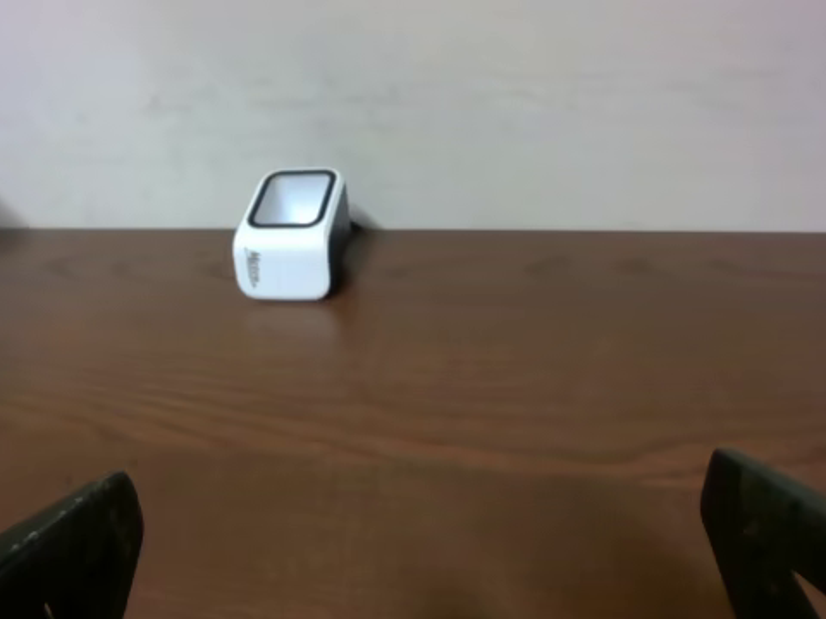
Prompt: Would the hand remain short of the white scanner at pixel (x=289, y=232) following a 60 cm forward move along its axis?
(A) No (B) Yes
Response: (A) No

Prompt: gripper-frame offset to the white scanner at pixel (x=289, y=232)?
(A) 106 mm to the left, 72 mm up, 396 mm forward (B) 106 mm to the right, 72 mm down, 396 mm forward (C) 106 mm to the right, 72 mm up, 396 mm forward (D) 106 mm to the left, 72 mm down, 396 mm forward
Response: (D) 106 mm to the left, 72 mm down, 396 mm forward

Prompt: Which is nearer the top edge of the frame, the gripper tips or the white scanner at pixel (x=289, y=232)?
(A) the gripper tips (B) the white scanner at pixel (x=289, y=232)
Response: (B) the white scanner at pixel (x=289, y=232)

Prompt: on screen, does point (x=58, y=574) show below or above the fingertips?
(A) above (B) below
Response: (B) below

